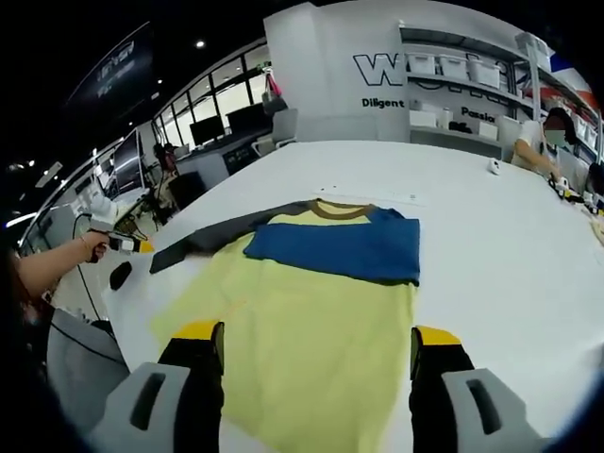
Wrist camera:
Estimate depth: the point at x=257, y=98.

2.927 meters

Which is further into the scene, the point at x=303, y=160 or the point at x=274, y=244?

The point at x=303, y=160

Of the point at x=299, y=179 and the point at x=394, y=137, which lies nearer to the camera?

The point at x=299, y=179

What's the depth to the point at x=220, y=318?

0.246 meters

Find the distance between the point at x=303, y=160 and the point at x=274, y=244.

0.516 meters

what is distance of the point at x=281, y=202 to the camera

0.493 meters

